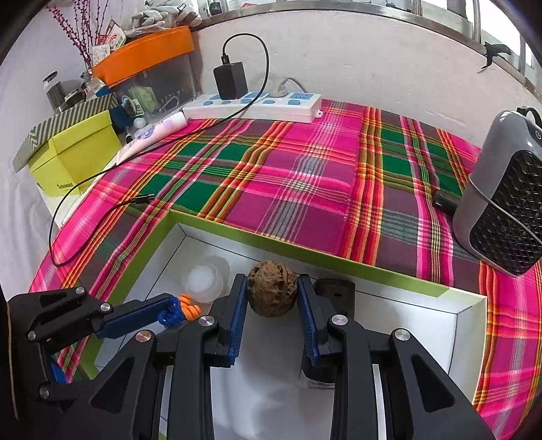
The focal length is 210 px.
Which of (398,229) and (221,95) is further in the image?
(221,95)

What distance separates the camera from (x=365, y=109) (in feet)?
1.023

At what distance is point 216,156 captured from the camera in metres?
0.251

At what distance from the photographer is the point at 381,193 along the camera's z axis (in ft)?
0.602

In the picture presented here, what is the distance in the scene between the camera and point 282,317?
125mm

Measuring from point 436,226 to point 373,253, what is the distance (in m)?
0.075

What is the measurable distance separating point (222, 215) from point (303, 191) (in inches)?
3.03

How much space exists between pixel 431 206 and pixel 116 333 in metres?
0.278

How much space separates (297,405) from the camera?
3.44 inches

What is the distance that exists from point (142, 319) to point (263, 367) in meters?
0.081

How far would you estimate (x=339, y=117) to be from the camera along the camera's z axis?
0.293 m

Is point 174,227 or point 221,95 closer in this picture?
point 174,227

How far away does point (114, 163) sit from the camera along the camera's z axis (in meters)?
0.304

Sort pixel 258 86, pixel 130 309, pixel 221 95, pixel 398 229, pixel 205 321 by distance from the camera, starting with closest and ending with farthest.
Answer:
pixel 205 321 < pixel 130 309 < pixel 398 229 < pixel 221 95 < pixel 258 86

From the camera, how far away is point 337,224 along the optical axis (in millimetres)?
165

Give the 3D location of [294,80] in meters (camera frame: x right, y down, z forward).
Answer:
(0.043, -0.258, 0.327)

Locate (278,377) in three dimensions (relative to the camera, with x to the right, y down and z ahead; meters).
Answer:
(0.005, 0.094, 0.101)

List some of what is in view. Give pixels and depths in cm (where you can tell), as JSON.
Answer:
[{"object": "clear round container", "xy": [202, 280]}, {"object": "brown walnut", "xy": [271, 289], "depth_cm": 10.2}, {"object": "white power strip", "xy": [257, 105], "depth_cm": 29.3}, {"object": "shallow green-rimmed tray", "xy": [305, 249], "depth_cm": 11.6}, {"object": "grey heater", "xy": [504, 203]}]
